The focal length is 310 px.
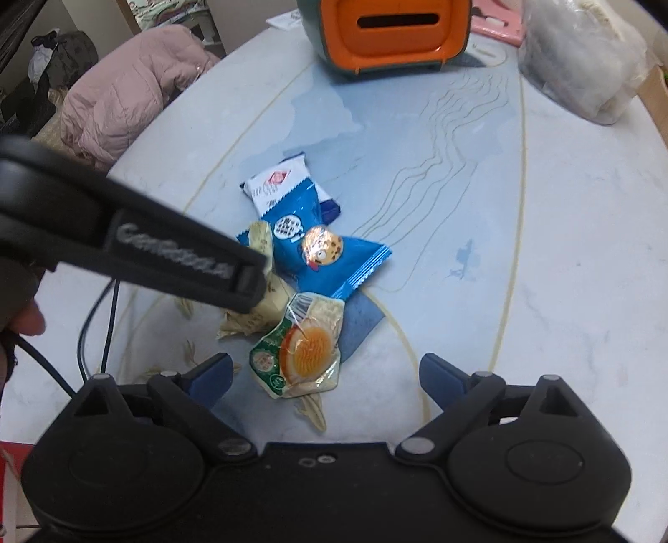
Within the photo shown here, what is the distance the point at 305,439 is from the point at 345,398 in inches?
1.49

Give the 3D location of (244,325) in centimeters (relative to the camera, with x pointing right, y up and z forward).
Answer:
(-5.5, -2.6, 19.5)

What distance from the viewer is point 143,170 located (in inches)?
12.19

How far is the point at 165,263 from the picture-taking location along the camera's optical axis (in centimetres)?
6.8

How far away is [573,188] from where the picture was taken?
0.751ft

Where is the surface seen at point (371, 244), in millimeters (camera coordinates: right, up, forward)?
(29, 27, 207)

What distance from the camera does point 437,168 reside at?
25.3 cm

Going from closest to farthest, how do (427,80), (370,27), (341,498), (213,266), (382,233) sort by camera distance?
(341,498)
(213,266)
(382,233)
(370,27)
(427,80)

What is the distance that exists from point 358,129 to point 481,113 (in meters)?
0.146

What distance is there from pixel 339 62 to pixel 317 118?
79mm

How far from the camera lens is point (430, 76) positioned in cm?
31.5

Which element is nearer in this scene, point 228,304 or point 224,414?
point 228,304

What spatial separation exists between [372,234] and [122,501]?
22.4 cm

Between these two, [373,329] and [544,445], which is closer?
[544,445]

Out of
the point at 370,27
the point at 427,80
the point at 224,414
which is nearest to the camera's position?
the point at 224,414

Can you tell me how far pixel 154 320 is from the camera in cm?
22.9

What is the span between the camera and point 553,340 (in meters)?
0.182

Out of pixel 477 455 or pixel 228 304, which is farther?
pixel 228 304

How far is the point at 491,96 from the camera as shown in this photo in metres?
0.292

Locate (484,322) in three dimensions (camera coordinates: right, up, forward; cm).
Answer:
(10.8, -2.6, 19.6)

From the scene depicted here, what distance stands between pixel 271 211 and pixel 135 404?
0.164 meters

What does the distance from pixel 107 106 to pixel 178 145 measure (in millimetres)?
601

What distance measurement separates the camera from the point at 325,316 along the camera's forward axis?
0.186m
